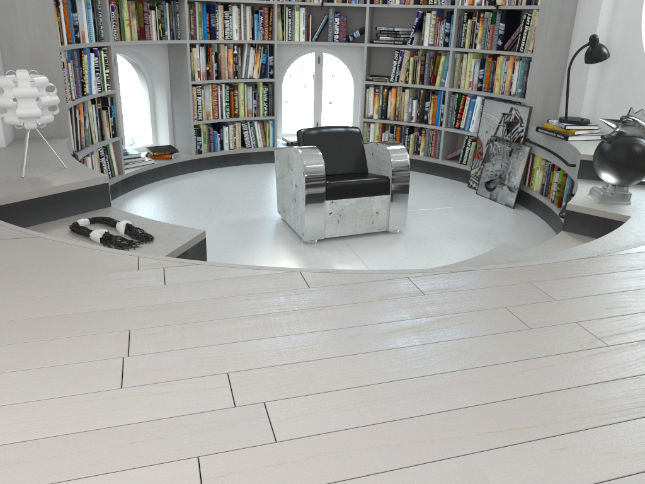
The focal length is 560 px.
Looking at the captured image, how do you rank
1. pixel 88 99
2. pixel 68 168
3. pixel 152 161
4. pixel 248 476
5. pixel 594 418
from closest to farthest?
pixel 248 476
pixel 594 418
pixel 68 168
pixel 88 99
pixel 152 161

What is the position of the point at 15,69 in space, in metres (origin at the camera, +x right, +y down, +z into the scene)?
(-1.99, -1.01, 3.62)

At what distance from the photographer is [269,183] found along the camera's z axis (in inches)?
212

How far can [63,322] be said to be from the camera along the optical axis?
1.56 metres

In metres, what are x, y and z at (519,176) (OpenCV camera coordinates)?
(1.70, -0.42, 4.81)

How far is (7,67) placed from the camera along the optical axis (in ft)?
11.8

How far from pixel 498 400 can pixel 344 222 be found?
2.77 m

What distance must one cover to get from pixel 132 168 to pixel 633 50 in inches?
168

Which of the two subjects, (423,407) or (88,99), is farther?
(88,99)

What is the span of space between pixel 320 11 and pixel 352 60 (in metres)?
0.61

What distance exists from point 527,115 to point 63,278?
4089 millimetres

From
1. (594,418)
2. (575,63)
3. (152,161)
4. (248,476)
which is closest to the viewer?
(248,476)

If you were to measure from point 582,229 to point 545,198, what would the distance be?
1336 mm

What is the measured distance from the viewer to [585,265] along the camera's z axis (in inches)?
79.9

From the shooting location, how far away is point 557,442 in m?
1.16

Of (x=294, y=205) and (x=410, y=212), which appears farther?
(x=410, y=212)

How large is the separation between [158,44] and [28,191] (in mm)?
3199

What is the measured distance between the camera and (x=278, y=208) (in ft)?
14.6

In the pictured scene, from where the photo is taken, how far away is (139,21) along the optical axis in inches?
193

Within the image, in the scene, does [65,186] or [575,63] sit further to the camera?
[575,63]

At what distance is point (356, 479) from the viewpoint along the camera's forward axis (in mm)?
1054

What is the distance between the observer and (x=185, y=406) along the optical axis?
124 cm

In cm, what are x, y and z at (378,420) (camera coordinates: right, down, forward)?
(12, 42, 121)
